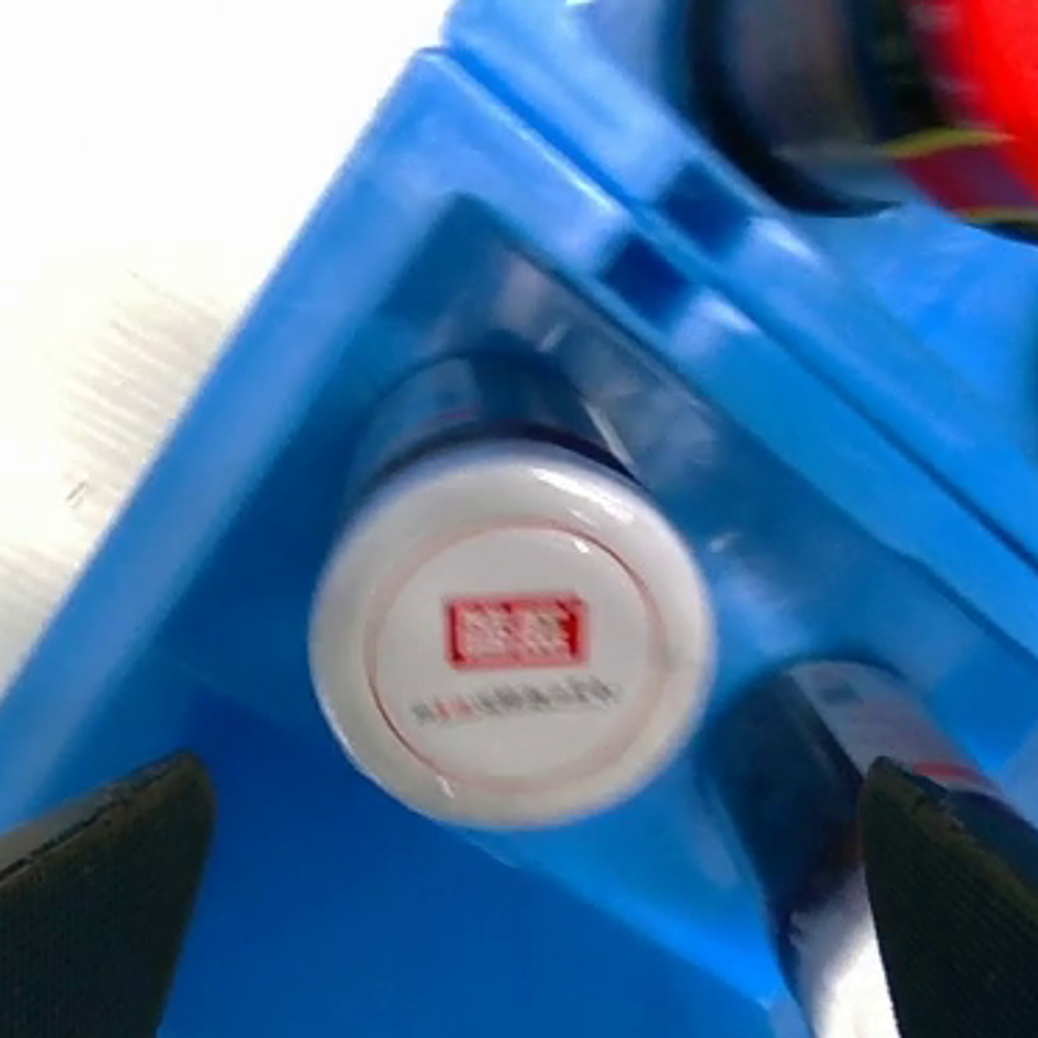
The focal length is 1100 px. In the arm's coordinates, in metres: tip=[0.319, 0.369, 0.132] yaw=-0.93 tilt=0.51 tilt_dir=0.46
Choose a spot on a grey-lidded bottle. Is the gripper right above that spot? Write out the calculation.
Grey-lidded bottle: pixel (514, 634)
Where the gripper would land: (524, 712)
Gap right in the image ≈ -0.002 m
Gap up in the image ≈ 0.013 m
Image right, in the arm's axes = (cos(yaw), sin(yaw)) = (cos(-0.93), sin(-0.93)) = (0.598, -0.802)
Image up, in the arm's axes = (-sin(yaw), cos(yaw)) = (0.802, 0.598)
Move = gap right * image right + gap up * image up = -0.002 * (0.598, -0.802) + 0.013 * (0.802, 0.598) = (0.009, 0.009) m
Goal = tip + move = (0.319, 0.369) + (0.009, 0.009) = (0.328, 0.378) m
Length of the move = sqrt(0.009^2 + 0.009^2) = 0.013 m
Lined up (within 0.02 m)? 0.013 < 0.02, so yes
